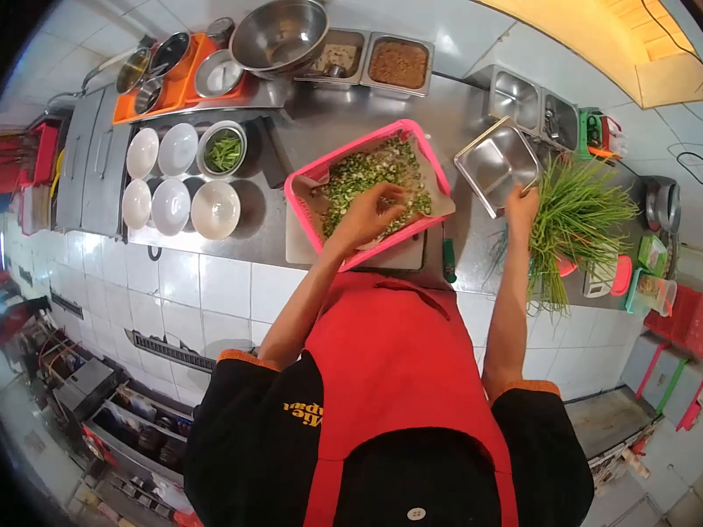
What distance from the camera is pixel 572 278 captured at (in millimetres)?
736

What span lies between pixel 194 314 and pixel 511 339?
6.378 feet

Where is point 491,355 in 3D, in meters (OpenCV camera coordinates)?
(0.259, 0.174, 0.436)

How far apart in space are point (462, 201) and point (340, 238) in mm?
407

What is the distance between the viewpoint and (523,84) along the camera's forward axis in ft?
1.70

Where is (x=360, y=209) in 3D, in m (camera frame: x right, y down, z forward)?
(0.014, -0.088, 0.438)

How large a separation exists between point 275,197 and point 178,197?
298 mm

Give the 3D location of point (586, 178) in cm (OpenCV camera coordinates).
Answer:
(57.8, -22.2, 46.0)

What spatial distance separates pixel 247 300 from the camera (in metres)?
1.67

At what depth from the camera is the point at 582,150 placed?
50.7 centimetres

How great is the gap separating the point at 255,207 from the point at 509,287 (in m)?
0.63

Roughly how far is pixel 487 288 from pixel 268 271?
4.109 ft

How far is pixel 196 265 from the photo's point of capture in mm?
1656

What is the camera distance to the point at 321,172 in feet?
2.00

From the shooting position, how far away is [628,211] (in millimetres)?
389

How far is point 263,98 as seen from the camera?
1.958 ft

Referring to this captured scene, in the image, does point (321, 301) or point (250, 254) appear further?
point (250, 254)

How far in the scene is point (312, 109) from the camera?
64.7cm

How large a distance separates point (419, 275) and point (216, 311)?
60.34 inches
